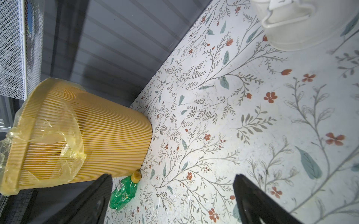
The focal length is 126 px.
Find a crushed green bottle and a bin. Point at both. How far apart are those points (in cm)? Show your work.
Crushed green bottle: at (124, 191), depth ≈ 42.2 cm
Bin: at (101, 133), depth ≈ 33.0 cm
Gap across the image ≈ 19.9 cm
Depth gap = 42.2 - 33.0 = 9.2 cm
Straight-line distance = √(gap across the image² + depth gap²) = √(19.9² + 9.2²) = 21.9 cm
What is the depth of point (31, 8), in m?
0.259
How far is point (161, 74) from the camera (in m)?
0.491
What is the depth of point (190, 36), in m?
0.400
